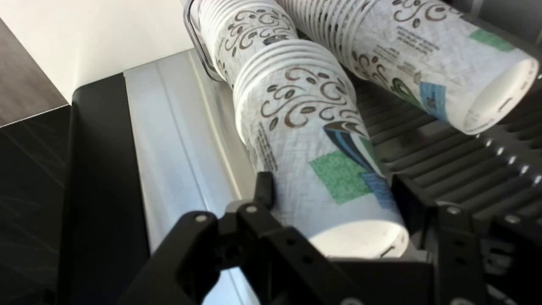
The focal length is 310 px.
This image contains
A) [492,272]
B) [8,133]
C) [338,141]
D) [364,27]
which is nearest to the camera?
[492,272]

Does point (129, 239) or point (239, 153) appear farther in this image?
point (239, 153)

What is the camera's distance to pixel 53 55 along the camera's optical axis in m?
0.387

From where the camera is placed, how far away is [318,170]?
0.144 metres

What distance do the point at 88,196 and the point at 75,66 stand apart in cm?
20.7

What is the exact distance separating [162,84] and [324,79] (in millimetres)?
283

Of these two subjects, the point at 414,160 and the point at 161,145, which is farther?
the point at 161,145

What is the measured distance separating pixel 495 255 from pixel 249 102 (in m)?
0.135

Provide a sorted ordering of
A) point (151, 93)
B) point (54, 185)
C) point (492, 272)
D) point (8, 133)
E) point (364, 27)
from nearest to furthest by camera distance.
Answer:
1. point (492, 272)
2. point (364, 27)
3. point (151, 93)
4. point (8, 133)
5. point (54, 185)

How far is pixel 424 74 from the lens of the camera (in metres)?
0.221

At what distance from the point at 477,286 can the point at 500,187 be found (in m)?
0.225

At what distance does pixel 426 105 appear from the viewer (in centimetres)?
23.3

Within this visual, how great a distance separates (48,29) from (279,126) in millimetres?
363

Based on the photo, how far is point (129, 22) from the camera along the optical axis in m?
0.394

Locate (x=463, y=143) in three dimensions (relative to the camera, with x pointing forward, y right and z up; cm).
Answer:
(28.0, 17.1, 0.9)

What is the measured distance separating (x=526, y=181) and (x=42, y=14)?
20.20 inches

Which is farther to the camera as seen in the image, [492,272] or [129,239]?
[129,239]

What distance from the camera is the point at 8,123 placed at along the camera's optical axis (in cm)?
122.4

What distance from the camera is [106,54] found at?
0.409 meters

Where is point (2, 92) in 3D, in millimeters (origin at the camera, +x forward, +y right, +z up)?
(1143, -995, 226)

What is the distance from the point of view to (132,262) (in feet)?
0.806

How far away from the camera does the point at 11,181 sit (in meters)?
1.392

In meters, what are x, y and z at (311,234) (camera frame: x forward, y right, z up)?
(0.131, 0.016, -0.034)
